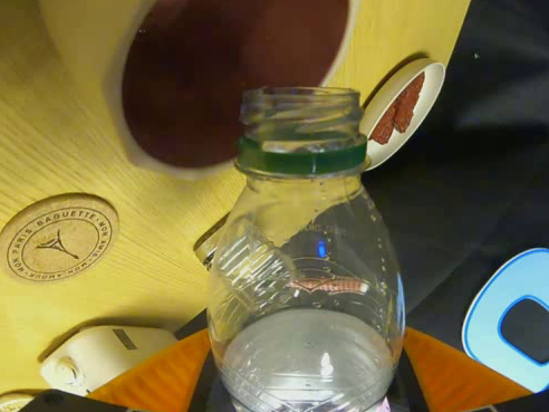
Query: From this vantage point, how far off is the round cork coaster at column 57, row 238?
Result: About 227 mm.
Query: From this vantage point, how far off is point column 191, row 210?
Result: About 353 mm.
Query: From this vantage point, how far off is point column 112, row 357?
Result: About 290 mm.
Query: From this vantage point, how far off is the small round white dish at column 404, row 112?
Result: About 502 mm.
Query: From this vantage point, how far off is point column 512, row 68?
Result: About 655 mm.
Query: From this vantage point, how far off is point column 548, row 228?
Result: About 550 mm.
